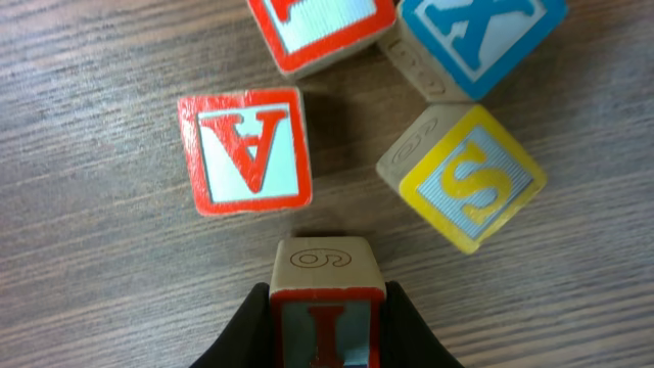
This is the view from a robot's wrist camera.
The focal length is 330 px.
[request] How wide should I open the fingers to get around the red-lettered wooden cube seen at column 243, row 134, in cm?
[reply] 2.9 centimeters
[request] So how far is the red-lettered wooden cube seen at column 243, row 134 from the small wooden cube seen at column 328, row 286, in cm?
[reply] 4.3 centimeters
